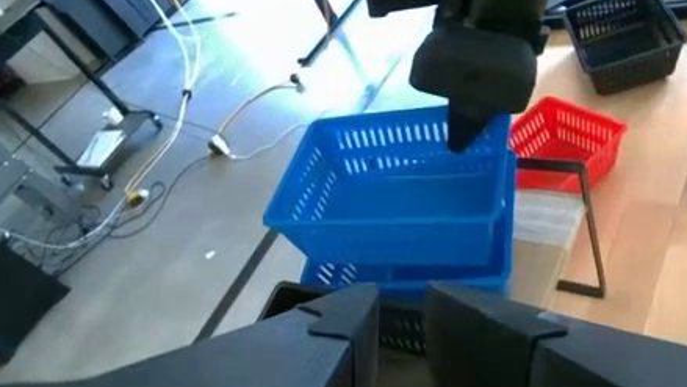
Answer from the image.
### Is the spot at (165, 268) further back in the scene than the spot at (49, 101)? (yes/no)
no

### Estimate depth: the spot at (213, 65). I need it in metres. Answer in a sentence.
That's 3.85 m.

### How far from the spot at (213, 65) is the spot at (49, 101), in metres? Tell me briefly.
Estimated: 1.39 m.

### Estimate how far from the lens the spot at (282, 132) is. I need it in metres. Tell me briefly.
About 2.72 m.

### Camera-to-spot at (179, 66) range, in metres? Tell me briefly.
Approximately 4.13 m.

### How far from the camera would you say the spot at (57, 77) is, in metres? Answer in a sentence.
I'd say 4.11 m.

